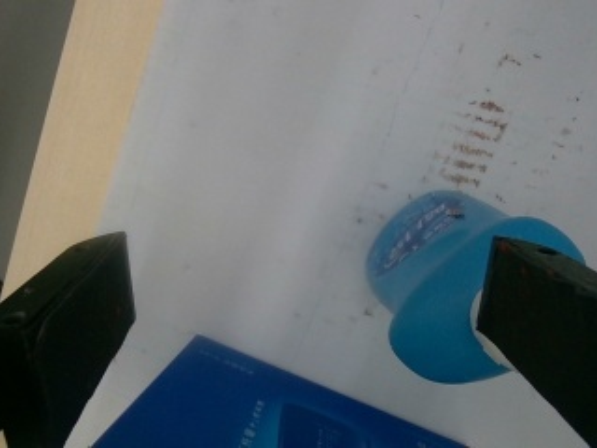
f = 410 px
1. Say the depth of pixel <250, 81>. Answer in mm. No need to be exact. Digits only.
308
2. What's the length of the vector from pixel <398, 51> to pixel <15, 49>? Answer in mm. No need to be exact. Digits only.
1049
3. dist pixel <528, 170> to pixel <286, 236>? Answer in mm. No need to be exact. Digits only.
186
4. How much distance separates the camera from pixel <286, 236>? Answer in mm. No need to be exact. Digits only.
325
5. Give me the depth of pixel <528, 170>. Answer in mm. No need to be exact. Digits only.
313
6. What is the direct line distance between pixel <250, 81> and pixel <60, 112>? Answer in mm. No need to be exact. Digits only.
160
7. In terms of distance from the camera, does pixel <525, 275> exceed pixel <15, 49>?
no
